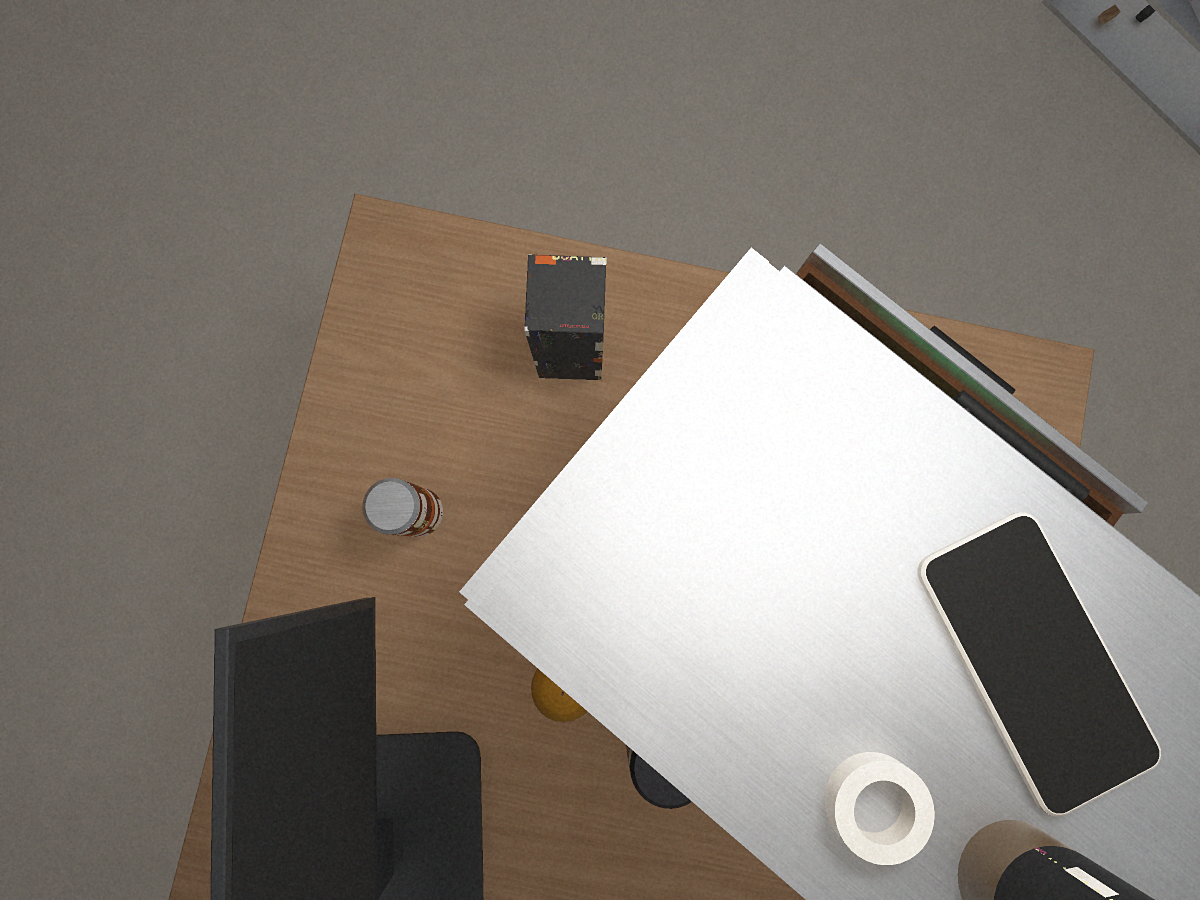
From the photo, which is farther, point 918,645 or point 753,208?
point 753,208

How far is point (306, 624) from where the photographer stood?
0.593 m

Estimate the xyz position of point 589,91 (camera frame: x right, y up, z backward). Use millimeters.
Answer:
(-25, 844, -1952)

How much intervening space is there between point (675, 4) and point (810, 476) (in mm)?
1859

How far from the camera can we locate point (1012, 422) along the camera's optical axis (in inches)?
31.51

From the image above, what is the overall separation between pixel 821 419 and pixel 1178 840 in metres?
0.295

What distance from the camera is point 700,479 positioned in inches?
18.43

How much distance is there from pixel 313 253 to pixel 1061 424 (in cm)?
158.1

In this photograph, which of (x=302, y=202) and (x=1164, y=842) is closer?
(x=1164, y=842)

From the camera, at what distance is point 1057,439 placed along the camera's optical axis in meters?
0.777

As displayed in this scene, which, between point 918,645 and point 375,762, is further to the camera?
point 375,762

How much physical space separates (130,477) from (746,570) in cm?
177.0

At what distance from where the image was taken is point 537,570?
461 millimetres

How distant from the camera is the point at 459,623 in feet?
2.919

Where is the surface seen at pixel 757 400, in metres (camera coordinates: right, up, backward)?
(0.090, 0.028, -0.474)

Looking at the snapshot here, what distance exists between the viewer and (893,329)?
32.01 inches

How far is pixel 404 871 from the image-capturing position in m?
0.849
